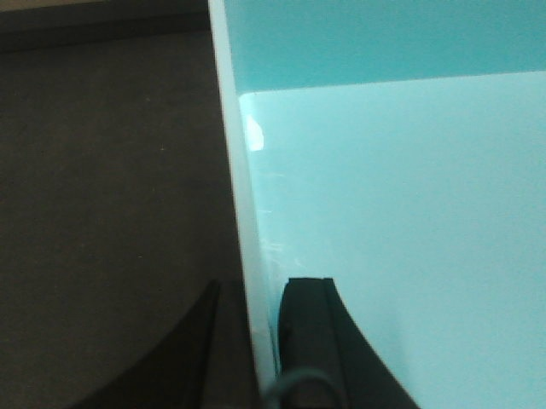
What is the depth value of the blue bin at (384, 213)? ~21.3 centimetres
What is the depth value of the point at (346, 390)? ~7.1 centimetres
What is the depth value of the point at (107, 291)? ~50.2 centimetres
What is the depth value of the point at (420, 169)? ~21.9 centimetres
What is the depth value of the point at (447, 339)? ~20.3 centimetres
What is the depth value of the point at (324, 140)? ~22.5 centimetres
